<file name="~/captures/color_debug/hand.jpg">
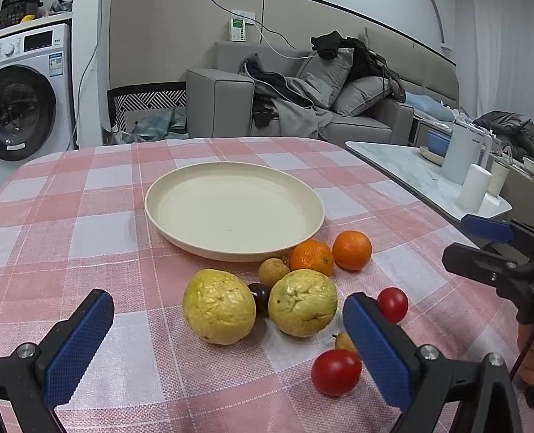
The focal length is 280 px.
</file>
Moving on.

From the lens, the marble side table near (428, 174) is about 87.3 cm away.
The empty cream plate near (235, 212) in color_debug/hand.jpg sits 31.7 cm from the camera.
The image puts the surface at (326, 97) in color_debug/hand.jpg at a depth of 142.4 cm.
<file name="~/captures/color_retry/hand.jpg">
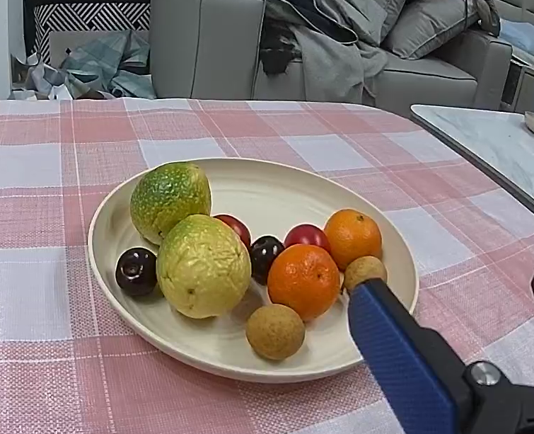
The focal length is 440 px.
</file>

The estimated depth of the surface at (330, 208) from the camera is 32.4 cm.
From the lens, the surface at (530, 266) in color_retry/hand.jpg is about 33.0 cm away.
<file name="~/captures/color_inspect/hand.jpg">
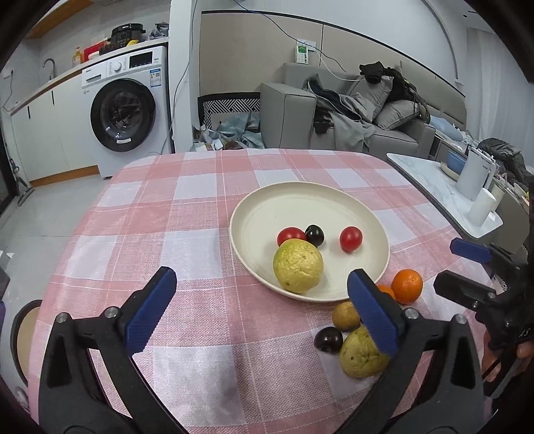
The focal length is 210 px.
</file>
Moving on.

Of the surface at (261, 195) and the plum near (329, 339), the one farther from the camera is the surface at (261, 195).
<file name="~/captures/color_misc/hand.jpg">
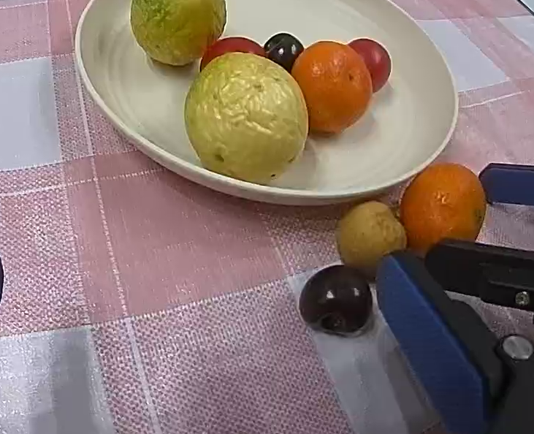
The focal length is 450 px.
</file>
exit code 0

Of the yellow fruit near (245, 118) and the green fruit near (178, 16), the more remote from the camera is the green fruit.
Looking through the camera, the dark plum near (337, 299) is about 14.8 cm away.
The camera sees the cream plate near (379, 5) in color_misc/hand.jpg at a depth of 25.8 cm.
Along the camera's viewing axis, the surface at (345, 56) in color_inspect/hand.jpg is 136.9 cm out.
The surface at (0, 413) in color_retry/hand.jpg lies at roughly 15.0 cm from the camera.
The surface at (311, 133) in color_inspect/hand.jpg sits 107.5 cm from the camera.
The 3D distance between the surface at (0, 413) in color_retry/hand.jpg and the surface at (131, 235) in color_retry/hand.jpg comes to 13.9 cm.
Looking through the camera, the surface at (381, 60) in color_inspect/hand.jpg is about 136.9 cm away.
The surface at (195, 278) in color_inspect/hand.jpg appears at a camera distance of 20.1 cm.
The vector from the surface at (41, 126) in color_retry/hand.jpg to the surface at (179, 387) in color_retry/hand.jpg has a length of 30.8 cm.
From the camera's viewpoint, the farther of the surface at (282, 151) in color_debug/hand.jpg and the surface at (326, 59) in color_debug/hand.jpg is the surface at (326, 59) in color_debug/hand.jpg.
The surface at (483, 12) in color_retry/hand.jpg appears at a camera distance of 141.8 cm.
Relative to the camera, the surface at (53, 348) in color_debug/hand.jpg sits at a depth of 5.8 cm.
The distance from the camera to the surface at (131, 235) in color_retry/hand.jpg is 26.2 cm.
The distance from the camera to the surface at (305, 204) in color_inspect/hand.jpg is 30.0 cm.
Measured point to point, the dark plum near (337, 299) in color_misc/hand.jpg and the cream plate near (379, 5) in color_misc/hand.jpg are 19.9 cm apart.
